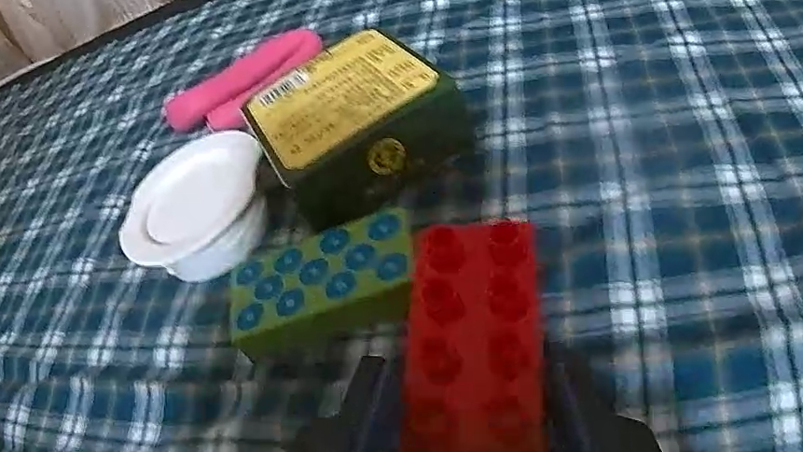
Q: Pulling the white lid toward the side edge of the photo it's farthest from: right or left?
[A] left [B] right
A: B
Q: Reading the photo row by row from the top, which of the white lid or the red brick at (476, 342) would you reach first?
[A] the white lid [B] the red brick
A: A
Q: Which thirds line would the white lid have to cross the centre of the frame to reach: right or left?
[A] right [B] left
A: A
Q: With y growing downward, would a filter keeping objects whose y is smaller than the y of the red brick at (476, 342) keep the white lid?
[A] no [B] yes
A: B
